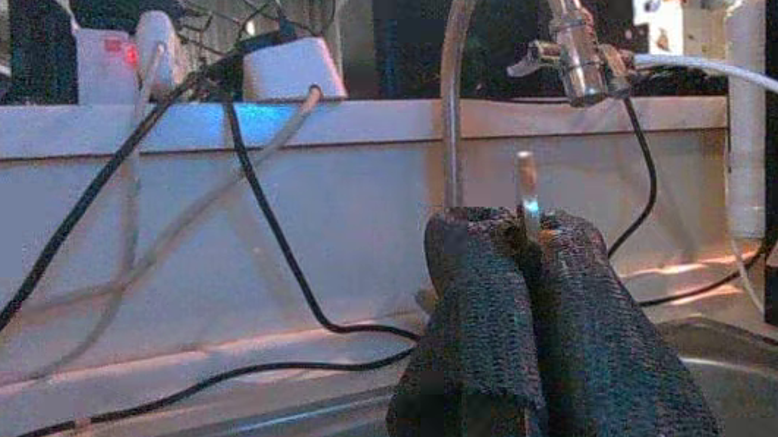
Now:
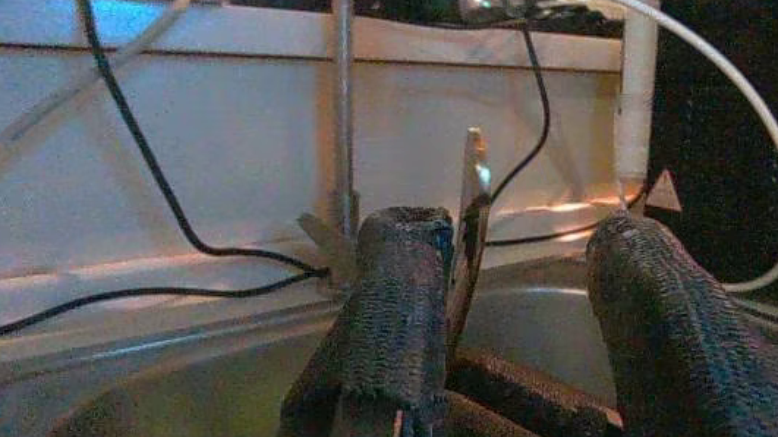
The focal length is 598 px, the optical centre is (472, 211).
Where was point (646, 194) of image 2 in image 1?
[766, 254]
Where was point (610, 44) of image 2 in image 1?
[713, 102]
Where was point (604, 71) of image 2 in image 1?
[709, 128]
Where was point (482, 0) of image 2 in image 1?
[588, 88]
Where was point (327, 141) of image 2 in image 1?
hidden
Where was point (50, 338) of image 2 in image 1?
[200, 411]
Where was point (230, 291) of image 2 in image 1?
[354, 364]
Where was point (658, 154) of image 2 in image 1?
[777, 214]
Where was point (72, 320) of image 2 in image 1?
[217, 394]
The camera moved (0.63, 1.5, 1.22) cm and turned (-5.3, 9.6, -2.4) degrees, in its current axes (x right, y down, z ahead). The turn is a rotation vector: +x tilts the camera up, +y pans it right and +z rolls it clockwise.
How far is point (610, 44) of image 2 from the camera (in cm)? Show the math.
Match in image 1: (713, 102)
Lens distortion: small
With the camera's turn undone = (713, 102) rotated by (5.3, -9.6, 2.4) degrees = (612, 59)
Parallax in y = 59 - 44 = 15 px
Pixels from centre = 59 - 211 = -152 px
Depth = (focal length · move down - pixels from centre · move ahead) / parallax = (598 · 1.5 - (-152) · 1.22) / 15 = (897 - (-185.44)) / 15 = 1082.44 / 15 = 72.2 cm
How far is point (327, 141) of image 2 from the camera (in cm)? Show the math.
Match in image 1: hidden, so can't triangulate
Depth by eye ≈ 53.8 cm
